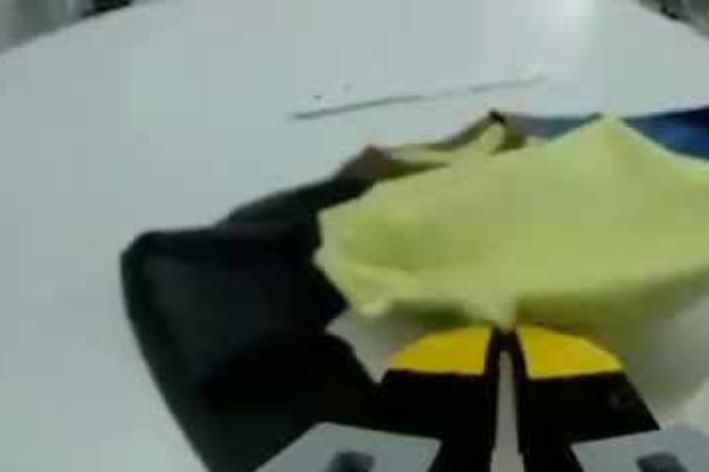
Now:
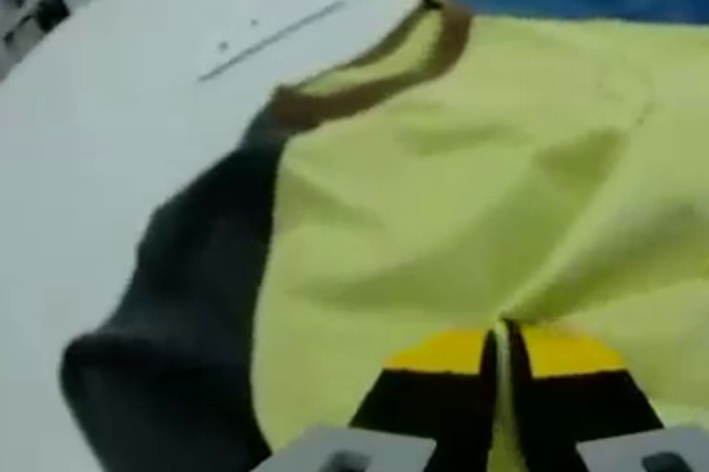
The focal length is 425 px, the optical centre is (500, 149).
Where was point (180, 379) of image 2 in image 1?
[256, 325]
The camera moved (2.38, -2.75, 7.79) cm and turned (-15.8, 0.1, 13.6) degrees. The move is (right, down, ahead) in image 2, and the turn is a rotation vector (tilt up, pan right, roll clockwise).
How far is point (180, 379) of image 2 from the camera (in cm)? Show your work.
Match in image 1: (256, 325)
Lens distortion: too large to triangulate
Depth ≈ 11.1 cm
